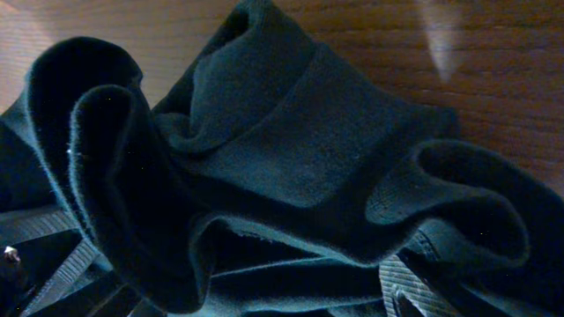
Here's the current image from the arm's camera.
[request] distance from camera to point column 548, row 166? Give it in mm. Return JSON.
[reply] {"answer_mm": 74}
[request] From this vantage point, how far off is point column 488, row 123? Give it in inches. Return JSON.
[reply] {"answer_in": 3.0}
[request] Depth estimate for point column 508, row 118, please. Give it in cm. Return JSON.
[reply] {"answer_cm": 7.4}
